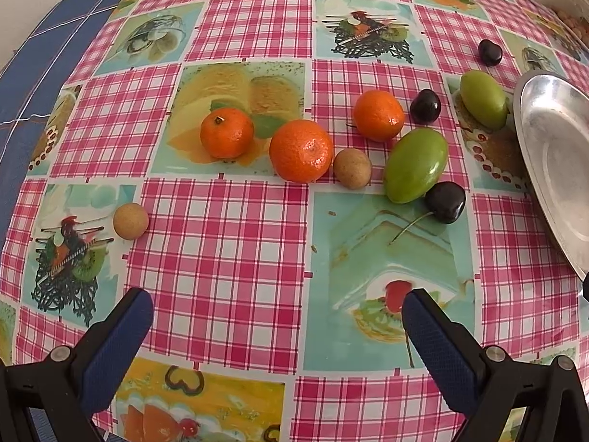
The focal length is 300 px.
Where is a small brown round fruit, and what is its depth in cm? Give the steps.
Pixel: (353, 168)
Opposite edges: (352, 148), (352, 189)
Size in pixels = 189 - 148 = 41 px
Real size: about 2.6 cm
Distance = focal length * real size / size in pixels = 300 * 2.6 / 41 = 19.0 cm
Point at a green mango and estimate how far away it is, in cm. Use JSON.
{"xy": [417, 161], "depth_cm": 16.5}
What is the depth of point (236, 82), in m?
0.236
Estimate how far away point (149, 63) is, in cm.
25.9
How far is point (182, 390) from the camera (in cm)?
15.3
